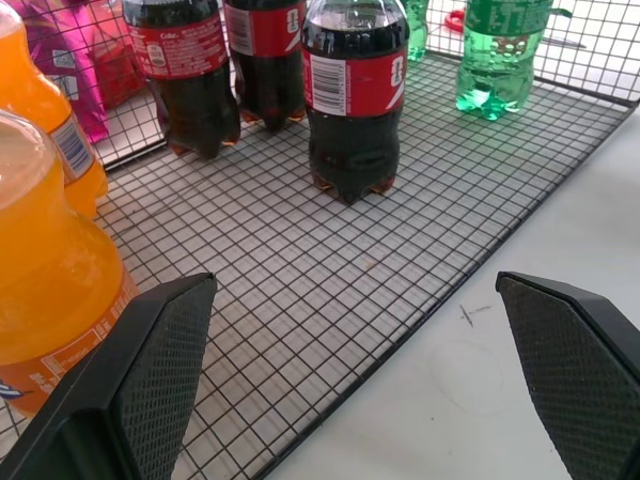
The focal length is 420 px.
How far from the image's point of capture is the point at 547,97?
15.06 inches

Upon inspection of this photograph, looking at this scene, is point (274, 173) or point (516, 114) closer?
point (274, 173)

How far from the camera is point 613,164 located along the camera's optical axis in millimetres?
304

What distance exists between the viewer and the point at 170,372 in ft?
0.25

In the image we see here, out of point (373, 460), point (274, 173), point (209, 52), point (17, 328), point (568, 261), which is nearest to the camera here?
point (17, 328)

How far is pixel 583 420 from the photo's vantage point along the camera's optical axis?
71mm

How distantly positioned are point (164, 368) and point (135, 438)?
0.51 inches

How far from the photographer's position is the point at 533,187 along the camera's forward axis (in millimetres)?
289

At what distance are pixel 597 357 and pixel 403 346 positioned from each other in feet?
0.47

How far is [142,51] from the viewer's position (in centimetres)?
27.0

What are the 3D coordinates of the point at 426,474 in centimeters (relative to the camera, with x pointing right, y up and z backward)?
(4.2, -9.3, -16.5)

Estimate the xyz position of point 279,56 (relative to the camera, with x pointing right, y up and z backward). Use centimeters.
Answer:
(-3.0, 13.7, -31.4)

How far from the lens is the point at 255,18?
0.29m

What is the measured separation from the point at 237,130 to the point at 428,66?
0.757 feet

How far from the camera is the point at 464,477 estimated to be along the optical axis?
0.16 meters

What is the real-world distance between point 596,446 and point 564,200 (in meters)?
0.25

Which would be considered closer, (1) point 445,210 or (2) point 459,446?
(2) point 459,446

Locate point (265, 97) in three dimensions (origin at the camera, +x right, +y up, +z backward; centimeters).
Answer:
(-4.3, 11.3, -33.6)

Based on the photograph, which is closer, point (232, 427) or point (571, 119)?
point (232, 427)

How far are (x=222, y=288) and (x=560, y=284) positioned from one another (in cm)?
18.7

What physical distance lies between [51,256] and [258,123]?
26.1 cm

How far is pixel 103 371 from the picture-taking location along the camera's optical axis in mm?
62

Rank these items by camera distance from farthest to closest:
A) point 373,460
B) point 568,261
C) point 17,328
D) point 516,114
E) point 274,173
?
point 516,114
point 274,173
point 568,261
point 373,460
point 17,328
